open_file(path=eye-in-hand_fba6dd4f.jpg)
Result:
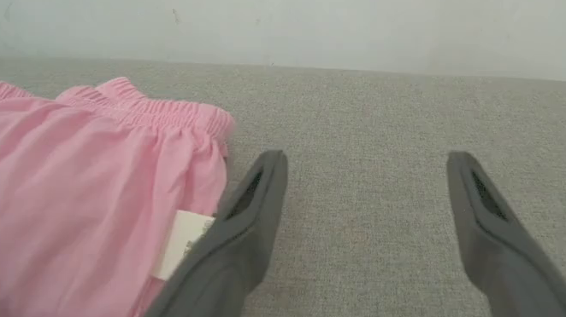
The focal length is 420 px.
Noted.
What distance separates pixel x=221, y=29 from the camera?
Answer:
By my estimate, pixel x=221, y=29 is 58.0 centimeters from the camera.
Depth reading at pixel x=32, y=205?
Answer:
Looking through the camera, pixel x=32, y=205 is about 16.7 centimeters away.
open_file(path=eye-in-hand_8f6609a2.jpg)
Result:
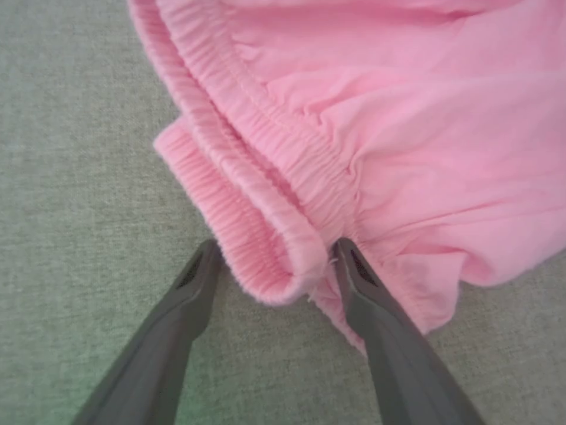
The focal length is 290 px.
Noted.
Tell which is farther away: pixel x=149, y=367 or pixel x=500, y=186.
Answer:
Of pixel x=149, y=367 and pixel x=500, y=186, the one farther from the camera is pixel x=500, y=186.
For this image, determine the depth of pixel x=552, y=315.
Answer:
From where the picture was taken, pixel x=552, y=315 is about 10.7 centimeters away.
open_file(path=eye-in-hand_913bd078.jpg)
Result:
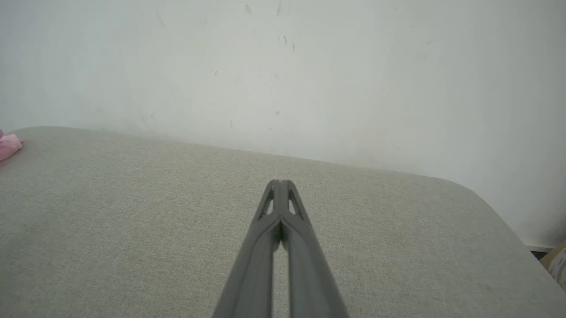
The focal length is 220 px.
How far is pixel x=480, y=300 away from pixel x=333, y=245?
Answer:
Pixel x=333, y=245 lies at a distance from pixel x=480, y=300 of about 16.6 centimeters.
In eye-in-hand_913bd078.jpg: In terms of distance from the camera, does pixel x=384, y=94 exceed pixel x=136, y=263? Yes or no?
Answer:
Yes
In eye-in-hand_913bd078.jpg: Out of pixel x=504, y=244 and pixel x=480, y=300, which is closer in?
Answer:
Out of pixel x=504, y=244 and pixel x=480, y=300, closest to the camera is pixel x=480, y=300.
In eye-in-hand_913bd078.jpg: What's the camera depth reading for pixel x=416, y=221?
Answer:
The camera sees pixel x=416, y=221 at a depth of 31.5 centimeters.
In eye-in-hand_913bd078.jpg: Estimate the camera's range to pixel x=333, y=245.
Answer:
Relative to the camera, pixel x=333, y=245 sits at a depth of 26.5 centimeters.
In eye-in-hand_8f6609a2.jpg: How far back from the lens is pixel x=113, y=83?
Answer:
Along the camera's viewing axis, pixel x=113, y=83 is 12.1 centimeters out.
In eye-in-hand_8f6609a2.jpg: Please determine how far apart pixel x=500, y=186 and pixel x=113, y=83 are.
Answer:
Pixel x=113, y=83 lies at a distance from pixel x=500, y=186 of about 16.4 centimeters.
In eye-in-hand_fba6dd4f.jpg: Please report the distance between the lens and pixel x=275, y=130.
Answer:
The camera is separated from pixel x=275, y=130 by 32.3 centimeters.
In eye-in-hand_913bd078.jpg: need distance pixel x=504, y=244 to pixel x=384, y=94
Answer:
The straight-line distance between pixel x=504, y=244 and pixel x=384, y=94 is 34.7 centimeters.
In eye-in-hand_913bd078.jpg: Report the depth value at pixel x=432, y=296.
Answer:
Pixel x=432, y=296 sits 22.6 centimeters from the camera.
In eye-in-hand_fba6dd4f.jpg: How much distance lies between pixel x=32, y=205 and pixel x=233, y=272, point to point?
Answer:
The straight-line distance between pixel x=32, y=205 and pixel x=233, y=272 is 11.6 centimeters.
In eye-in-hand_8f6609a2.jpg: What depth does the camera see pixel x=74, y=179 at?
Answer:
The camera depth at pixel x=74, y=179 is 10.4 centimeters.
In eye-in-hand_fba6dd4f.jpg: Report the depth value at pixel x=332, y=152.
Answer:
Pixel x=332, y=152 appears at a camera distance of 29.8 centimeters.
